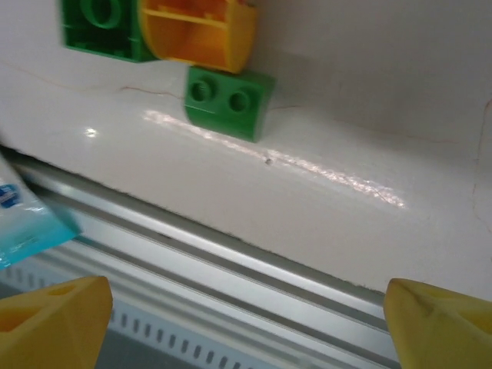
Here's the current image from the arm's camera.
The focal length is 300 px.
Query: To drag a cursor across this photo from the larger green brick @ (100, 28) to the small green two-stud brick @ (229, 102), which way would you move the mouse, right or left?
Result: Right.
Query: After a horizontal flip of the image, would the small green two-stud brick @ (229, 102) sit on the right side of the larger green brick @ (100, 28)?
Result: No.
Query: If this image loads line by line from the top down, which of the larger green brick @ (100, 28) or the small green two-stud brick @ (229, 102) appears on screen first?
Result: The larger green brick.
